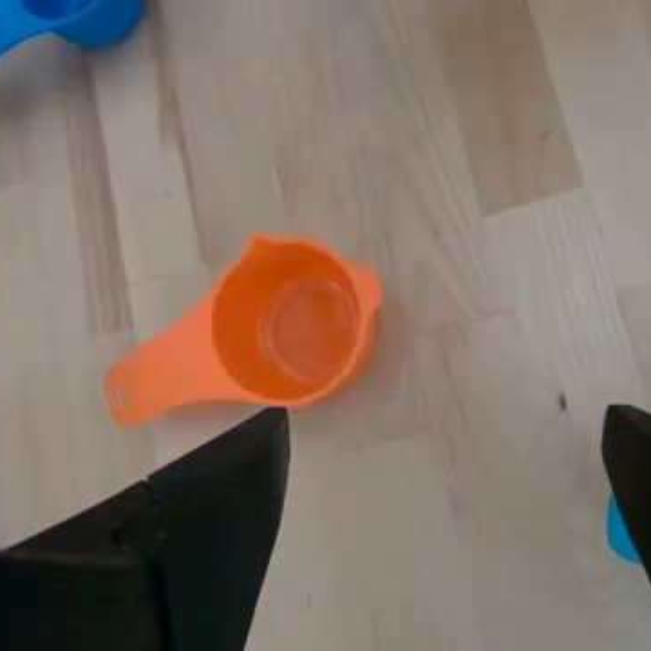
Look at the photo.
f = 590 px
Prompt: With x increasing rightward in the image, would sorting the list [the measuring cup at pixel (x=6, y=29), the orange cup at pixel (x=266, y=346)] by ascending x leave it unchanged?
Response: Yes.

Prompt: If the orange cup at pixel (x=266, y=346) stays put and the measuring cup at pixel (x=6, y=29) is nudged sideways toward it, is the measuring cup at pixel (x=6, y=29) nudged left or right?
Response: Right.

